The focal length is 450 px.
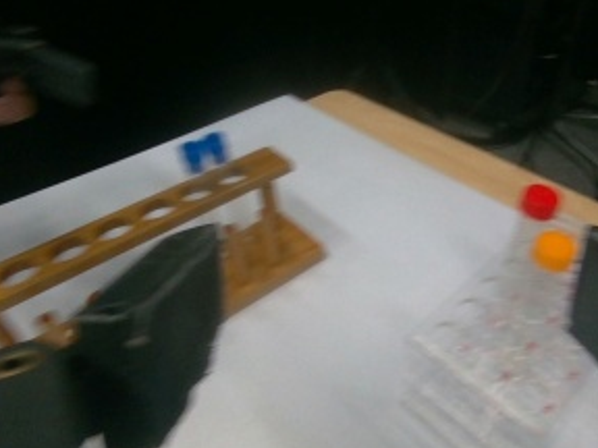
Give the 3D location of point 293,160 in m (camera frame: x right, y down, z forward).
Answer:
(-0.004, -0.072, 0.520)

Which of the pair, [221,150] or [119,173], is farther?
[119,173]

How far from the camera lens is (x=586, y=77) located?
1.72 meters

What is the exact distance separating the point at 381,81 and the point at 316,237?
1314mm

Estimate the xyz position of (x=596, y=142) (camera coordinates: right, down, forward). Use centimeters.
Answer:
(113.8, -31.5, 159.9)

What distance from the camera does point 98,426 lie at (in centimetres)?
7.0

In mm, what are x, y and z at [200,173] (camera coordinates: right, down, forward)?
(-68, -36, 329)

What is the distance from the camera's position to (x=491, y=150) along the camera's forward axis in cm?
161.1

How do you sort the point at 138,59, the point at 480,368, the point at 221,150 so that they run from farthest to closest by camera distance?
the point at 138,59 → the point at 221,150 → the point at 480,368

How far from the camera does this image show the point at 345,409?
287mm

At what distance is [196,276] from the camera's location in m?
0.08

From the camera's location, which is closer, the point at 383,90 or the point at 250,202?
the point at 250,202

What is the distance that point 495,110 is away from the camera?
153.0 cm

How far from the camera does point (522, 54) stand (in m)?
1.37

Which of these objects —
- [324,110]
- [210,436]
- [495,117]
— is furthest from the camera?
[495,117]

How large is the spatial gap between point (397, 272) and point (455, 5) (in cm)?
130.1

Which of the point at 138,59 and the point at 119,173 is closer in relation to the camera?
the point at 119,173

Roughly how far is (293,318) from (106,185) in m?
0.29

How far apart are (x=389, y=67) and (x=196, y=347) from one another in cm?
163.6

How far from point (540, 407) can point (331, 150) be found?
38.1 centimetres

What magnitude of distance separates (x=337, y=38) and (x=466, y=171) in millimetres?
1076

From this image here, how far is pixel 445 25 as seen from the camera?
1.42 metres

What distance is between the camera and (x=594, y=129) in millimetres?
1657
